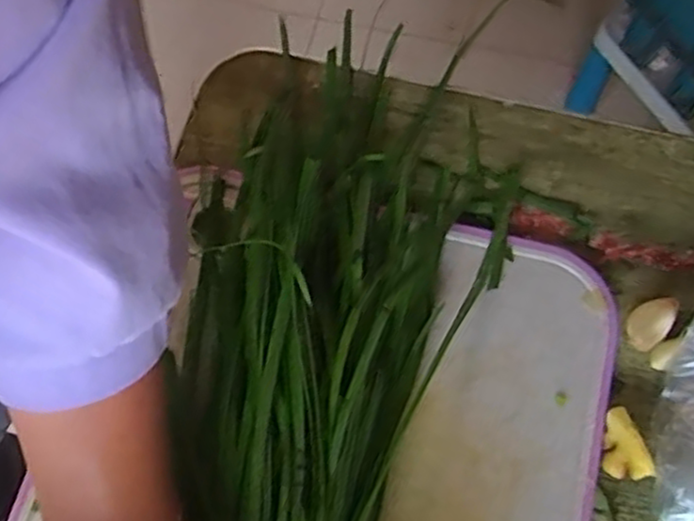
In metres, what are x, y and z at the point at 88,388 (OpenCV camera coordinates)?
(-0.097, 0.048, 0.275)

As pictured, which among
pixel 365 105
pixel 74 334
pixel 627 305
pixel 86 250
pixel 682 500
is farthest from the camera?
pixel 365 105

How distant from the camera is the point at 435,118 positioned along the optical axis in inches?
17.03

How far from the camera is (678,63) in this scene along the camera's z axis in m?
0.946

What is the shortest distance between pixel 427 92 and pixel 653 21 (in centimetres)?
65.4

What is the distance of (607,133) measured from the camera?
430mm

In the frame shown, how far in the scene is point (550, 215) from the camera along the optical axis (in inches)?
16.28

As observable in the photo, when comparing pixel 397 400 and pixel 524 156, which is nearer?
pixel 397 400

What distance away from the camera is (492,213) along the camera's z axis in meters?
0.415

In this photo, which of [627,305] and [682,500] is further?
[627,305]

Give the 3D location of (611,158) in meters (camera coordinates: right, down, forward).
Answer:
(0.152, -0.059, 0.422)

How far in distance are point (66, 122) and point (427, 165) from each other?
25.7 centimetres

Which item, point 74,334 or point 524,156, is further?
point 524,156

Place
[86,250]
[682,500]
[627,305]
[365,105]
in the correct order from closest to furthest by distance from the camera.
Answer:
[86,250] < [682,500] < [627,305] < [365,105]

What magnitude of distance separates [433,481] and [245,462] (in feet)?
0.303

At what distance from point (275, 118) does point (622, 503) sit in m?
0.275

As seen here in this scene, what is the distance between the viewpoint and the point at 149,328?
0.278 m

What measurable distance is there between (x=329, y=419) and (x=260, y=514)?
54 millimetres

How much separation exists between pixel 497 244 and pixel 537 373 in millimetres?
72

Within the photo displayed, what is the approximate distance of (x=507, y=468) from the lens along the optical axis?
362mm

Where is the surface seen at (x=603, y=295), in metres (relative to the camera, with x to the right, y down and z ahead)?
(0.136, 0.019, 0.391)

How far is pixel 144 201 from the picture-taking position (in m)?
0.242

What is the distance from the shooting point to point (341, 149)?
1.359ft
